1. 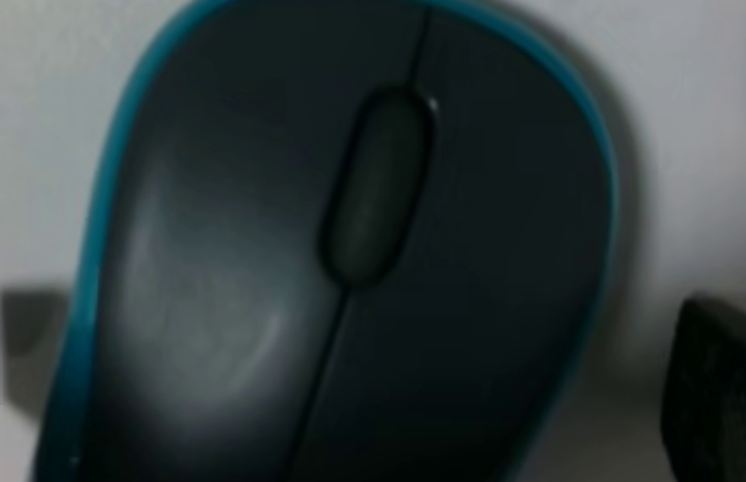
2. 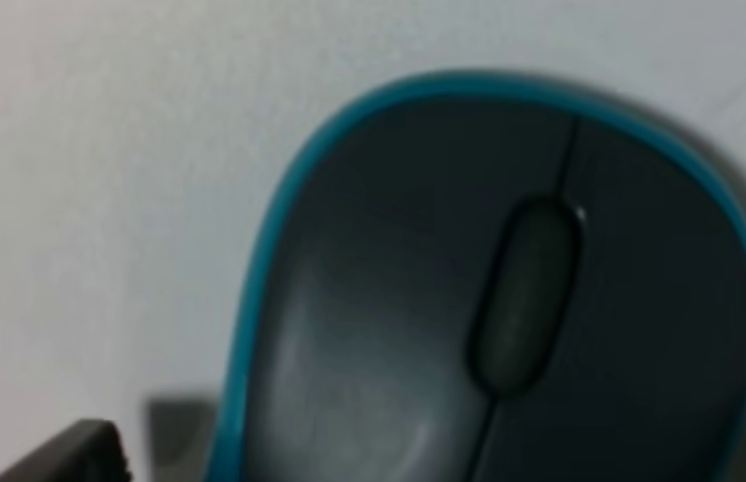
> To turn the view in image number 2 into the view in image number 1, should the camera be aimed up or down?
Down
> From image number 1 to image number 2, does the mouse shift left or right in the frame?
Right
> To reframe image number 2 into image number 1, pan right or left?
Right
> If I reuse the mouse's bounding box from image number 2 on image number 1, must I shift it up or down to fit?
Up
